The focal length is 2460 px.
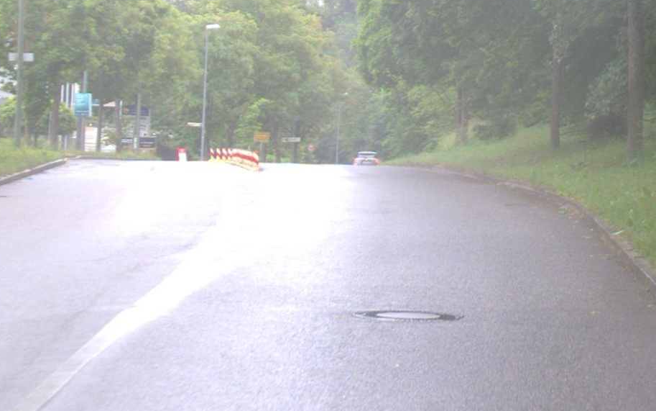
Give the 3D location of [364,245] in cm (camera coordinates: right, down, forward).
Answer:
(35, 38, 2378)

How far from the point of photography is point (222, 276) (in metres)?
19.6

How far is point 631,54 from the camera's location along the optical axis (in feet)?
178

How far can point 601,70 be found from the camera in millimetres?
54822

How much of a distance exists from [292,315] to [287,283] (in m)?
2.90

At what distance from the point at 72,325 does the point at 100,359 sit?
183cm

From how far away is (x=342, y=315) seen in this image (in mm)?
16197

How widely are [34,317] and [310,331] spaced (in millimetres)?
1993

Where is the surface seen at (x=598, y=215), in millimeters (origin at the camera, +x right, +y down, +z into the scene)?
(3359, 122, 30532)

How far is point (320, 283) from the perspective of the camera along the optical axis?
1889 cm

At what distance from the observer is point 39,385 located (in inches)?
487

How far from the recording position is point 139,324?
1540cm

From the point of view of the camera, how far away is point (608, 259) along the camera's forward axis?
73.2 feet

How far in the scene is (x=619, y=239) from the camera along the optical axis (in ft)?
84.4

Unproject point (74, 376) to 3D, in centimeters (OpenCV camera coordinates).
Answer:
(-131, 87, 1276)
